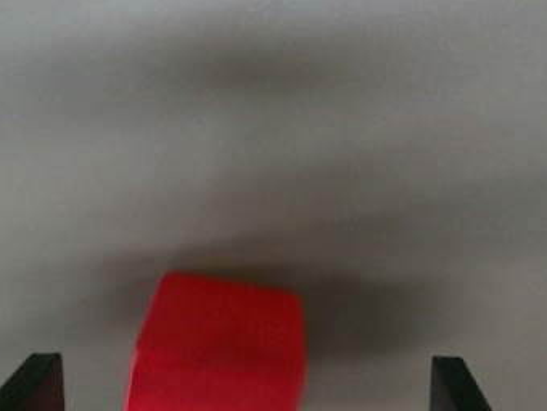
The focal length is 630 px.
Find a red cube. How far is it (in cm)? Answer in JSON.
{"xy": [211, 410], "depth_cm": 17.1}
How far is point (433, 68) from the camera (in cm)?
20.2
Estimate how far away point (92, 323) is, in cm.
21.9
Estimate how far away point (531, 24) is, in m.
0.200
